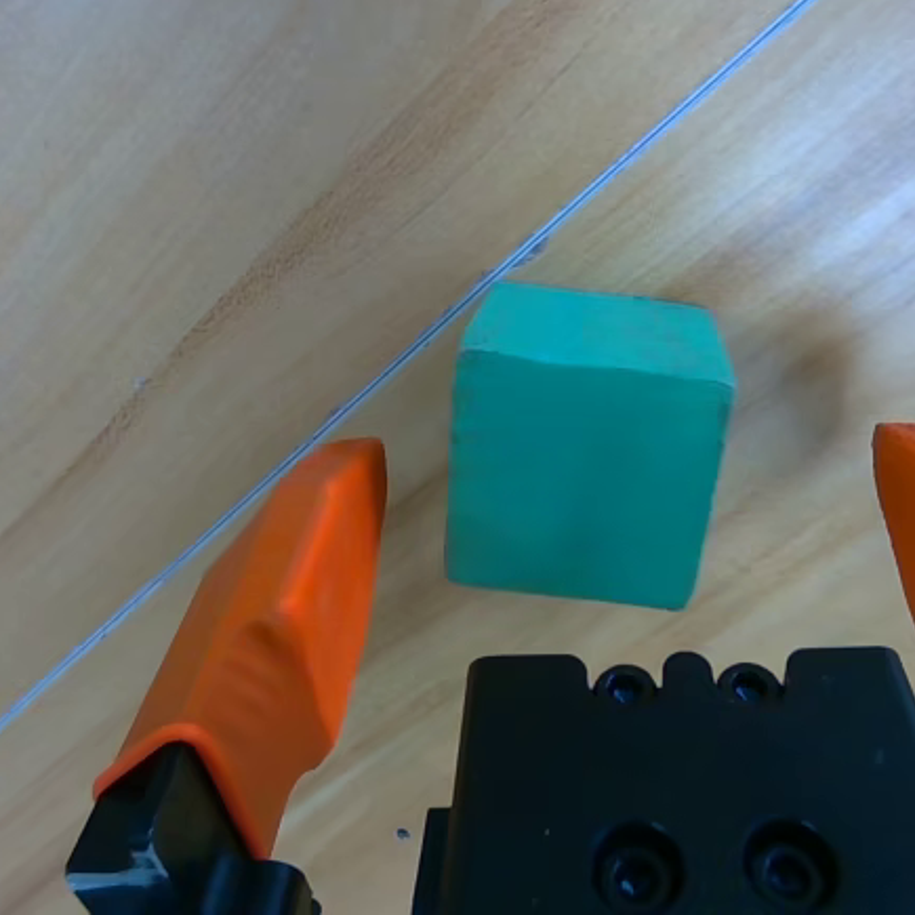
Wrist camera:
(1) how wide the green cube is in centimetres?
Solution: I'd put it at 3.9 centimetres.
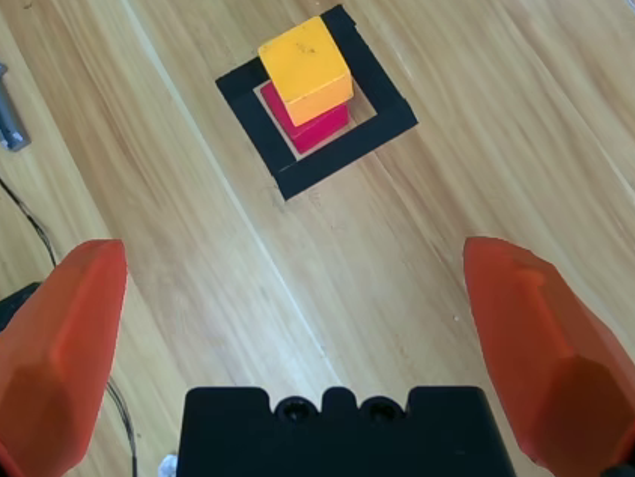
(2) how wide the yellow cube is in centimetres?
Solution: I'd put it at 4.0 centimetres.
